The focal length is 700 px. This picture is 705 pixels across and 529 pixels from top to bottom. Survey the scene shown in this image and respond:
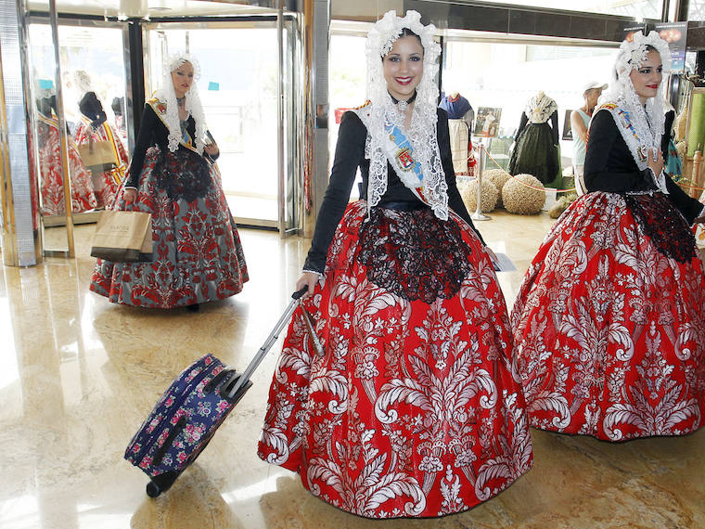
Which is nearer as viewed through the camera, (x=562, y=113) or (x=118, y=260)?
(x=118, y=260)

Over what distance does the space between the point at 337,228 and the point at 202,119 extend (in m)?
2.66

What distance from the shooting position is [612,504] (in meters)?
2.55

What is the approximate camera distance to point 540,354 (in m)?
2.94

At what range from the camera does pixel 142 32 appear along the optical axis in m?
7.94

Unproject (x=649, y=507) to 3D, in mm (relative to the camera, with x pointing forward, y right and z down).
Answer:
(2529, 1080, 881)

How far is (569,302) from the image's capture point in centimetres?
291

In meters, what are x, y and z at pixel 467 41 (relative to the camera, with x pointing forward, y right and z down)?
(8.40, 1.38, -2.68)

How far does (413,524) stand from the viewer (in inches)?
95.5

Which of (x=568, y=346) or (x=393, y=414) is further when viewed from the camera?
(x=568, y=346)

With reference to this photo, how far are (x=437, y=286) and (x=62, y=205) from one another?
19.2ft

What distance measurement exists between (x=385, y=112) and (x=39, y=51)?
4.80 m

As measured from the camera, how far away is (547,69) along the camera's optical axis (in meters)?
9.13

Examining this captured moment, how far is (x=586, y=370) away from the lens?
9.34 ft

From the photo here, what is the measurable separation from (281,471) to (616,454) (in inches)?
54.8

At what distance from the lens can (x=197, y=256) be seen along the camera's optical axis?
4.76 metres

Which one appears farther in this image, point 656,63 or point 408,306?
point 656,63

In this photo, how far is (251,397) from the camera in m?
3.46

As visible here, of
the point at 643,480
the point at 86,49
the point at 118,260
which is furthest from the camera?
the point at 86,49

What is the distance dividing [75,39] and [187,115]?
3899 mm

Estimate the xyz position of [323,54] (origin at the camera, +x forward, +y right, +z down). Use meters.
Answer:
(6.69, -0.28, -2.00)

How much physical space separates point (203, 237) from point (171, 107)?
874mm

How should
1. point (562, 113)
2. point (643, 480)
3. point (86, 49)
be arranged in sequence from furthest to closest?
point (562, 113) → point (86, 49) → point (643, 480)
